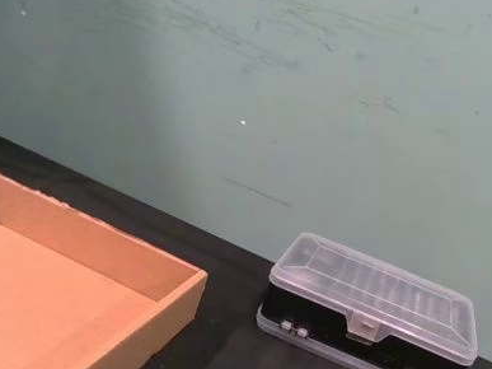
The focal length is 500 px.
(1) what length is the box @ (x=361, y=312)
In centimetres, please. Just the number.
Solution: 15.0
